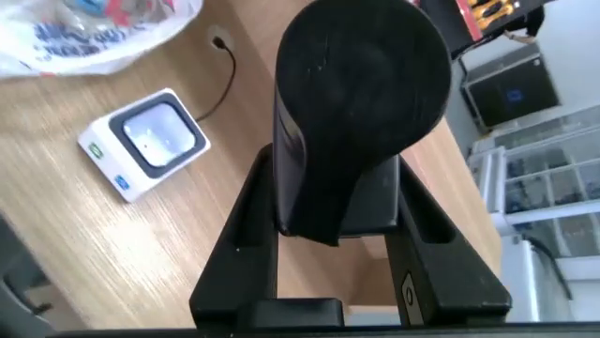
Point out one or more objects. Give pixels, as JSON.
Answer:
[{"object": "black round-capped container", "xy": [361, 84]}]

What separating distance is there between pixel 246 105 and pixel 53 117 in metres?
0.284

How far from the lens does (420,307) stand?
2.89 inches

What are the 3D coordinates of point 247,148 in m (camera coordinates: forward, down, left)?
(0.531, -0.030, 0.085)

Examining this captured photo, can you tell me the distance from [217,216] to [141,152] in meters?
0.151

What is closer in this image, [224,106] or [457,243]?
[457,243]

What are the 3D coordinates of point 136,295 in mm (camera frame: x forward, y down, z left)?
(357, 152, 189)

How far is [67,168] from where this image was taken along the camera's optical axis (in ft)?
1.145

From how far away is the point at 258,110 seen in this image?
0.576 meters

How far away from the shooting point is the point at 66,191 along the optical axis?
1.122ft

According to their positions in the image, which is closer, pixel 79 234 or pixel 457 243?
pixel 457 243

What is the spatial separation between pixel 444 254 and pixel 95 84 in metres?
0.458

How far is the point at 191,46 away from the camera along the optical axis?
20.49 inches

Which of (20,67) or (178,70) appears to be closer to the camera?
(20,67)

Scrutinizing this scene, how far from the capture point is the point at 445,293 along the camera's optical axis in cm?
6.6

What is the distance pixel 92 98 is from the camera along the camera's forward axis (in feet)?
1.275

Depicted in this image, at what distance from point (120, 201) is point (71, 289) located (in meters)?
0.105

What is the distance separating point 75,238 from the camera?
335 mm
